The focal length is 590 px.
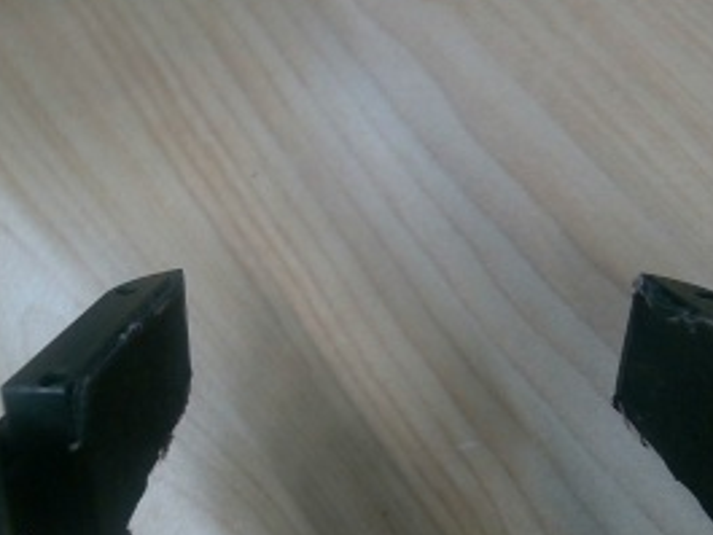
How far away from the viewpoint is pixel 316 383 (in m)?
0.129

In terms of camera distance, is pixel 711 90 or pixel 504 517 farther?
pixel 711 90

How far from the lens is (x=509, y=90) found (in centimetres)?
15.2

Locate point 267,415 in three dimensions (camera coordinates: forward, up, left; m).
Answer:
(0.127, -0.032, 0.019)

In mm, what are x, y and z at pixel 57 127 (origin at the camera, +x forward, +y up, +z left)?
(148, 36, 76)

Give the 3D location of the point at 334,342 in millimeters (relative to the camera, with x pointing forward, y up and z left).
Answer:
(132, -17, 5)

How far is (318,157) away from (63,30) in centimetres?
7.9

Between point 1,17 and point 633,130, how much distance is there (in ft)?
0.557

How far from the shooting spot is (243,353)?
13.1 cm

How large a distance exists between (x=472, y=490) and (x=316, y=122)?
0.310 feet

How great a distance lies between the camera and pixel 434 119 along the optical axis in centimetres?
14.9

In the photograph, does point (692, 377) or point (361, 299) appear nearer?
point (692, 377)

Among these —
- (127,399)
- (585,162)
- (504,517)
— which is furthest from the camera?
(585,162)

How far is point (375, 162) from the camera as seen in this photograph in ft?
0.478

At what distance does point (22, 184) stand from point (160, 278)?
2.96 inches

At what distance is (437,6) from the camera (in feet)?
0.524

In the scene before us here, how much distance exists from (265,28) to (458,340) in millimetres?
97

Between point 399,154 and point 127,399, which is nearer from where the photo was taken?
point 127,399

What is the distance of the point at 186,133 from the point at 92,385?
0.096 meters

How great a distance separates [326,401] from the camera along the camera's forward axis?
12.8cm

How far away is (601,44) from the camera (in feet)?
0.514

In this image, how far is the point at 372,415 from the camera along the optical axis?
127 mm

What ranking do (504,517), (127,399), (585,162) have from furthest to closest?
(585,162), (504,517), (127,399)
